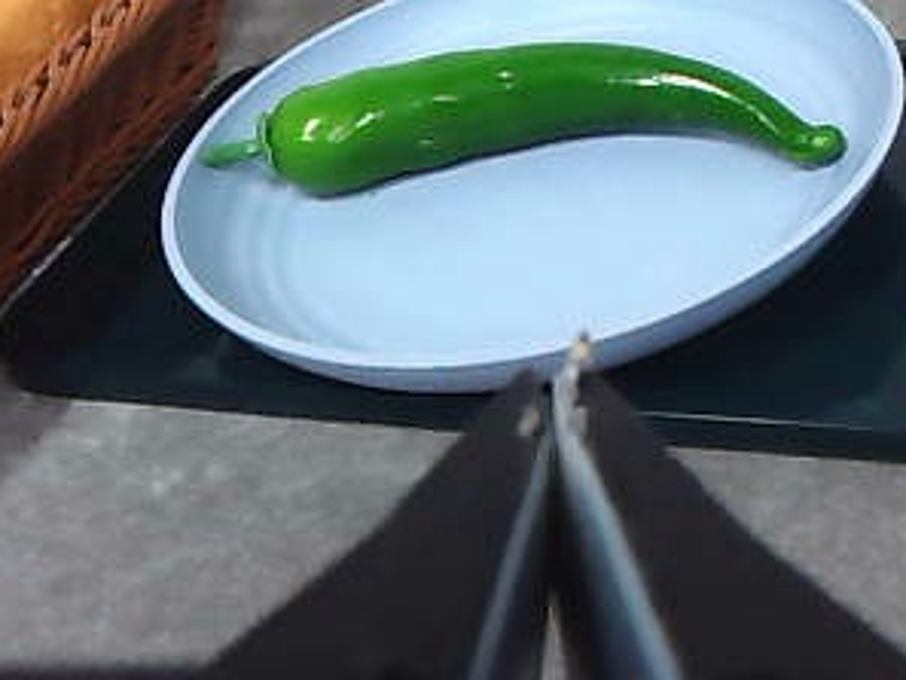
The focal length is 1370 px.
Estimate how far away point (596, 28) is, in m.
0.435
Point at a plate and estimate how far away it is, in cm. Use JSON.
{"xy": [453, 279], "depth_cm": 35.6}
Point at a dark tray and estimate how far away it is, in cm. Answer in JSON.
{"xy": [892, 349], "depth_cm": 30.7}
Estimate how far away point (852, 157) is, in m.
0.345
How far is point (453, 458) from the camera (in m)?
0.107
